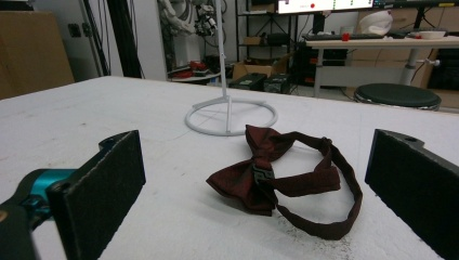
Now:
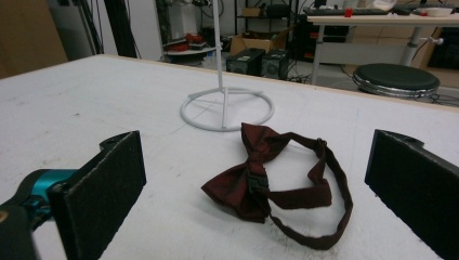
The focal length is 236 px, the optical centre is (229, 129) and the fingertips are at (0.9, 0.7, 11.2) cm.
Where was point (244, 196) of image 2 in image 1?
[250, 188]
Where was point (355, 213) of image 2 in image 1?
[365, 206]
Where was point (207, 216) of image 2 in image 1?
[212, 210]
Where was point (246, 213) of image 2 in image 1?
[252, 206]
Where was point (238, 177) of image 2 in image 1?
[243, 171]
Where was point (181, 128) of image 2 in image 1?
[185, 134]
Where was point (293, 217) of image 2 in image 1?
[301, 209]
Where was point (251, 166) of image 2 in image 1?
[256, 161]
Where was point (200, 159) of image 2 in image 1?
[205, 160]
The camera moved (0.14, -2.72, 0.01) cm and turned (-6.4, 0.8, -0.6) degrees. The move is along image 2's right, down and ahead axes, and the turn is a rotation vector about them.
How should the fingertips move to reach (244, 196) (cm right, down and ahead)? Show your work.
In image 1: (250, 188)
Lens distortion: small
Corrected for the turn = (250, 188) rotated by (6.4, -0.8, 0.6) degrees = (246, 161)
Disparity in y = 161 − 196 = -35 px
Pixels from centre = 161 − 129 = 32 px
Depth = (focal length × move down − pixels from centre × move ahead) ÷ disparity = (236 × (-2.72) − 32 × 0.01) ÷ (-35) = (-641.92 − 0.32) ÷ (-35) = -642.24 ÷ (-35) = 18.3 cm
Right of the camera = (x − centre x) × depth ÷ focal length = (244 − 229) × 18.3 ÷ 236 = 1.2 cm
Down from the camera = (y − centre y) × depth ÷ focal length = (196 − 129) × 18.3 ÷ 236 = 5.2 cm
From the fingertips = (right, down, depth) − fingertips = (1.2, 5.2, 18.3) − (0.9, 0.7, 11.2) = (0.3, 4.5, 7.1) cm
If I closed now, would that point be between the fingertips? no
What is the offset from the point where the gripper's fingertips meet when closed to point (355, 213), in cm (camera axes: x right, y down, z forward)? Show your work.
In image 1: (365, 206)
Lens distortion: small
Corrected for the turn = (365, 206) rotated by (6.4, -0.8, 0.6) degrees = (356, 179)
Disparity in y = 179 − 213 = -34 px
Pixels from centre = 179 − 129 = 50 px
Depth = (focal length × move down − pixels from centre × move ahead) ÷ disparity = (236 × (-2.72) − 50 × 0.01) ÷ (-34) = (-641.92 − 0.5) ÷ (-34) = -642.42 ÷ (-34) = 18.9 cm
Right of the camera = (x − centre x) × depth ÷ focal length = (355 − 229) × 18.9 ÷ 236 = 10.1 cm
Down from the camera = (y − centre y) × depth ÷ focal length = (213 − 129) × 18.9 ÷ 236 = 6.7 cm
From the fingertips = (right, down, depth) − fingertips = (10.1, 6.7, 18.9) − (0.9, 0.7, 11.2) = (9.2, 6.0, 7.7) cm
If I closed now, would that point be between the fingertips? no
